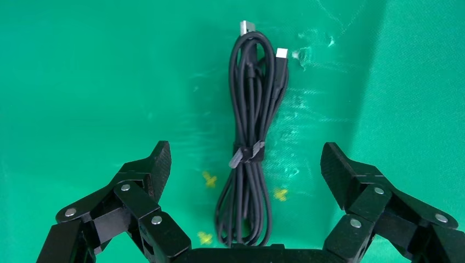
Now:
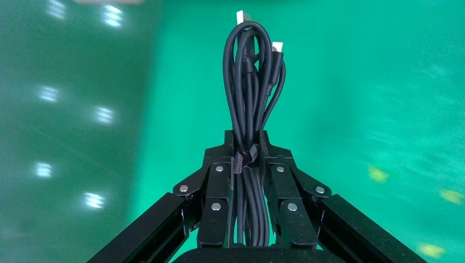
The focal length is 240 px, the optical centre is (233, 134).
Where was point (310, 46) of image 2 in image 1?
[112, 27]
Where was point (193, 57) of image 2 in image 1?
out of view
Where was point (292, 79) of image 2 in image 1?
[99, 72]
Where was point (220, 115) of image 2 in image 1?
[19, 126]
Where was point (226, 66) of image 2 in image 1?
moved
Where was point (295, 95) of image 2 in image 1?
[106, 93]
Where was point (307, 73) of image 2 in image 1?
[115, 63]
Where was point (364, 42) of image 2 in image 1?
[173, 21]
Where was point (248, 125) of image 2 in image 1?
moved
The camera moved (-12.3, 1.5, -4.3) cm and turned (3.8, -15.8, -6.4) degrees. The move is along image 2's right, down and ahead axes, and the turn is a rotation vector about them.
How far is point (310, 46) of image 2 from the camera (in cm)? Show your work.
In image 1: (112, 27)
Lens distortion: small
Corrected for the turn = (112, 27) rotated by (-3.8, 15.8, 6.4) degrees = (199, 46)
Disparity in x = 199 − 310 = -111 px
Pixels from centre = 199 − 233 = -34 px
Depth = (focal length × move right − pixels from centre × move ahead) ÷ disparity = (240 × (-12.3) − (-34) × (-4.3)) ÷ (-111) = (-2952 − 146.2) ÷ (-111) = -3098.2 ÷ (-111) = 27.9 cm
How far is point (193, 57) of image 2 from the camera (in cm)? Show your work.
In image 1: out of view, so can't triangulate
Depth by eye ≈ 33.4 cm
